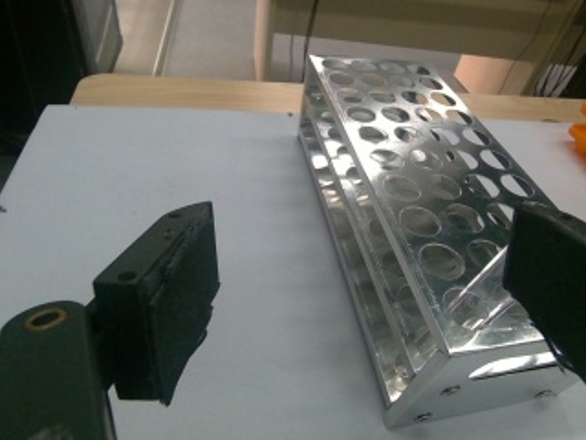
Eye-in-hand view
What depth does the camera see the metal tube rack at column 418, row 184 at? Use cm. Answer: 19.9
For this image, determine the depth of pixel column 495, row 28. Use cm. Answer: 143.6
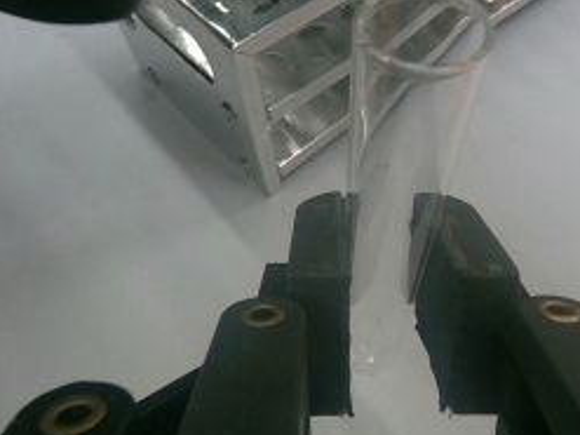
What depth does the camera see pixel column 5, row 208 at? Use cm. Answer: 21.8
For this image, determine the depth of pixel column 34, row 132. Use cm. Answer: 24.0
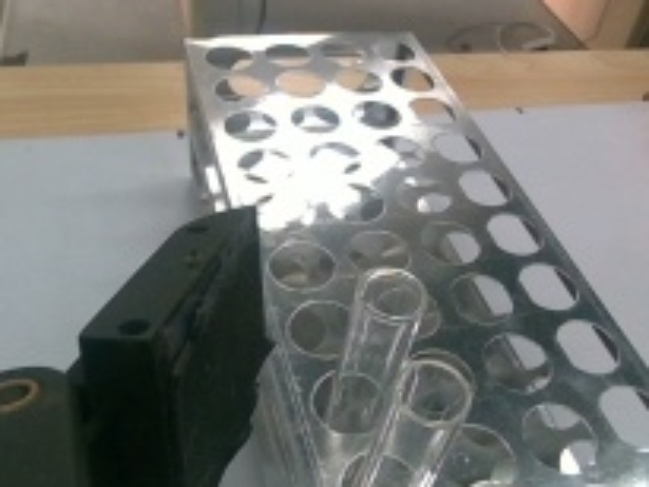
What depth does the camera see pixel column 201, row 178 at? Use cm. Answer: 28.7
For this image, determine the depth of pixel column 552, row 178. Use cm. Answer: 36.6
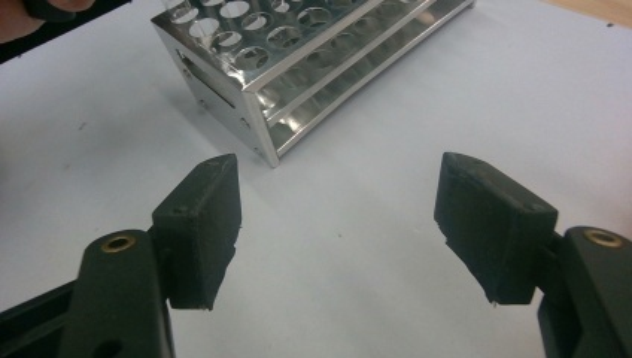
What depth does the camera see the metal rack at column 298, row 51 at? Use cm. Answer: 17.5
For this image, determine the depth of pixel column 579, row 240. Use cm. Answer: 6.5
